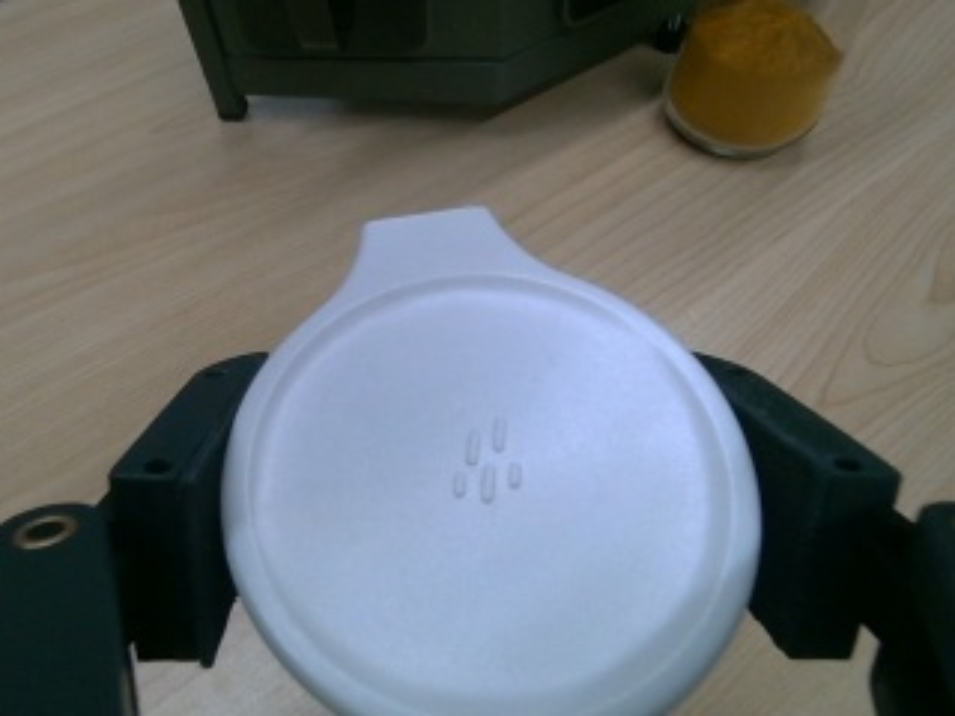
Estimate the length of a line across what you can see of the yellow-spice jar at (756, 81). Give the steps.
Real span ≈ 8.6 cm
Edges: (684, 45), (820, 113)
Span in pixels = sqrt((820 - 684)^2 + (113 - 45)^2) = 152 px
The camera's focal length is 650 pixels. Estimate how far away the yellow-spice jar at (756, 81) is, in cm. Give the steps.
Distance from the camera = focal length * real span / span in pixels = 650 * 8.6 / 152 = 36.8 cm
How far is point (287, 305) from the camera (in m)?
0.345
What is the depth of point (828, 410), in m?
0.298
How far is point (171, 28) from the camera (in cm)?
52.1
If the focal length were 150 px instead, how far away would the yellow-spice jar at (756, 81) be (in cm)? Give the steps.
Distance from the camera = focal length * real span / span in pixels = 150 * 8.6 / 152 = 8.5 cm
